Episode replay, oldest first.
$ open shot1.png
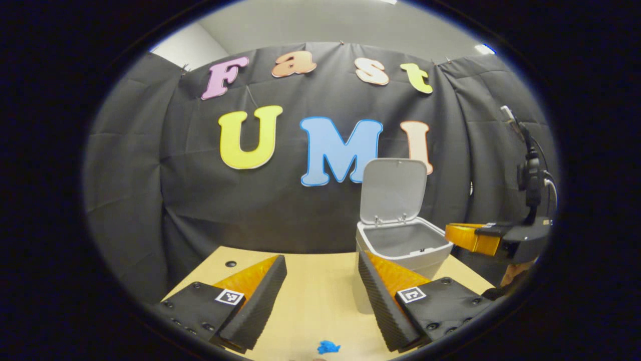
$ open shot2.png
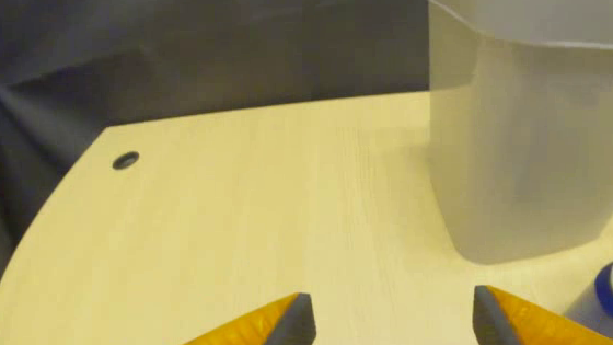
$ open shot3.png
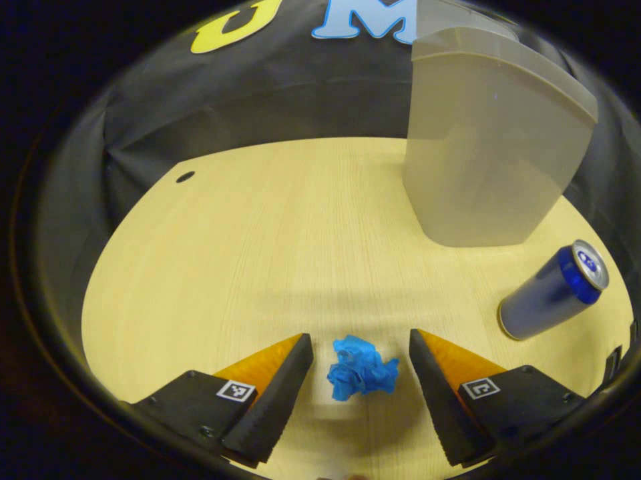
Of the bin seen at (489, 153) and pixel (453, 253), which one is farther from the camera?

Pixel (453, 253).

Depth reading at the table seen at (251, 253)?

24.9cm.

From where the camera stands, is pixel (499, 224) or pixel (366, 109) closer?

Pixel (499, 224).

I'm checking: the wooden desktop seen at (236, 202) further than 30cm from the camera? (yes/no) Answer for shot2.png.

Yes.

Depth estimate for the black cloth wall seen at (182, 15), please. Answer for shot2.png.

55.7cm.

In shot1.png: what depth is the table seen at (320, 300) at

39.8cm.

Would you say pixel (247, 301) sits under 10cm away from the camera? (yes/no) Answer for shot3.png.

No.

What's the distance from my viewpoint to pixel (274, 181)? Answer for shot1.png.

66.5cm.

